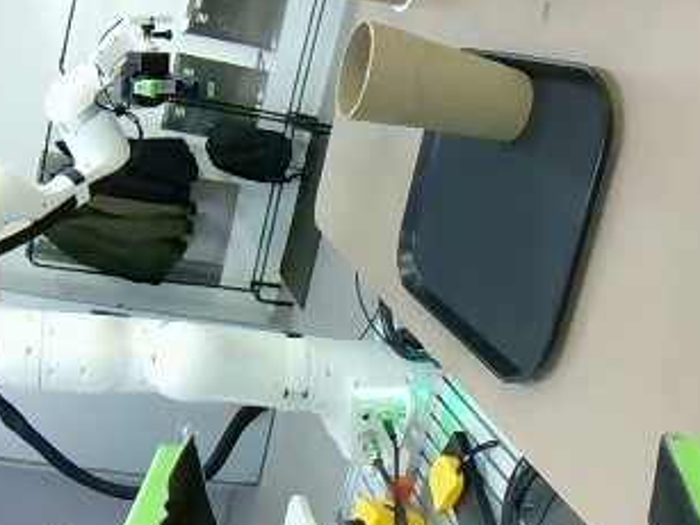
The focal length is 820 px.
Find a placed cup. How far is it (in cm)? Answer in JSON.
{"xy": [413, 81], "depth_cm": 66.1}
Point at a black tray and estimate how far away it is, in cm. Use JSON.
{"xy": [500, 213], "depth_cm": 74.4}
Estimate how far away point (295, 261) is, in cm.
461.5
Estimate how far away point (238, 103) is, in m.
4.460
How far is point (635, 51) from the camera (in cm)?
59.0
